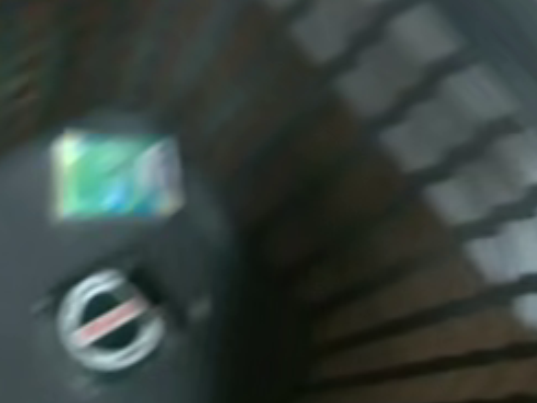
the pale green packet at (117, 178) distance from viewpoint (centimetres): 44
longest side of the pale green packet at (117, 178) (centimetres): 8
grip width for the pale green packet at (117, 178) (centimetres): 5
